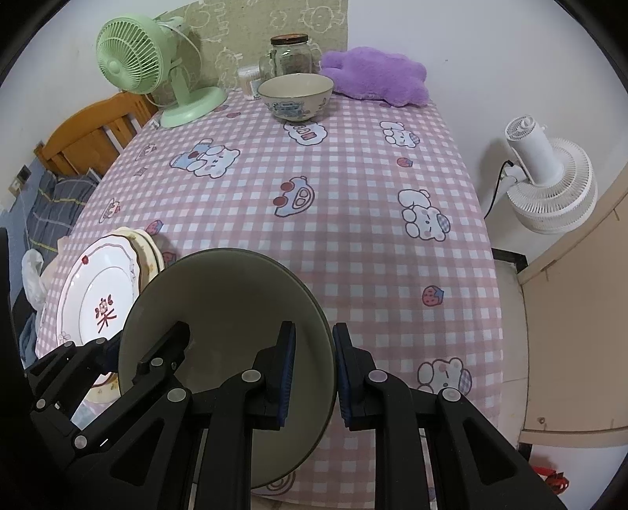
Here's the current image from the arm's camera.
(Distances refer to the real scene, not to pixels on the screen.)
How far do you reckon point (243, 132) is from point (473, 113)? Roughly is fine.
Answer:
567 mm
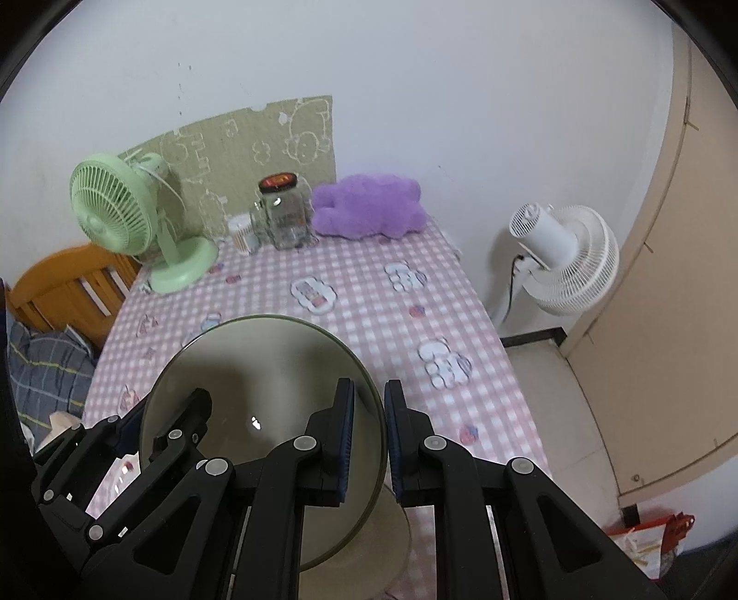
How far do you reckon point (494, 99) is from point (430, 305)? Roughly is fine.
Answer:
480 mm
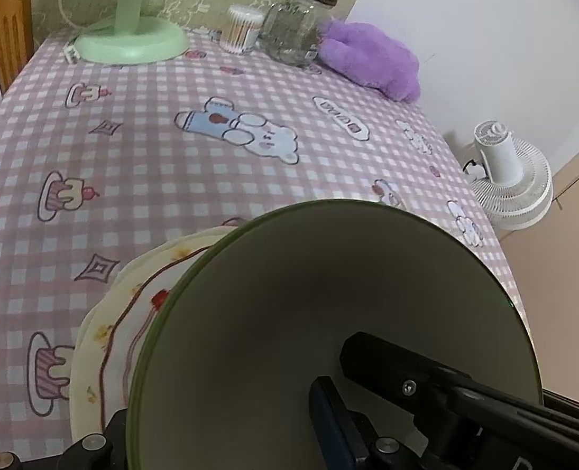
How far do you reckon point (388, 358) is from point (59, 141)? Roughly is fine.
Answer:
317 mm
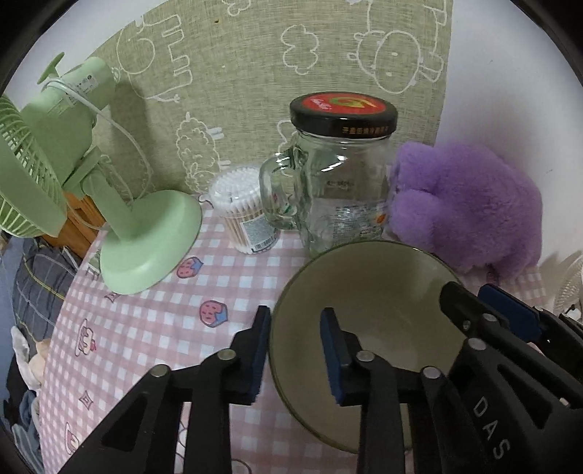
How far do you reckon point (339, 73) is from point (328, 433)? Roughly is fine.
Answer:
269 mm
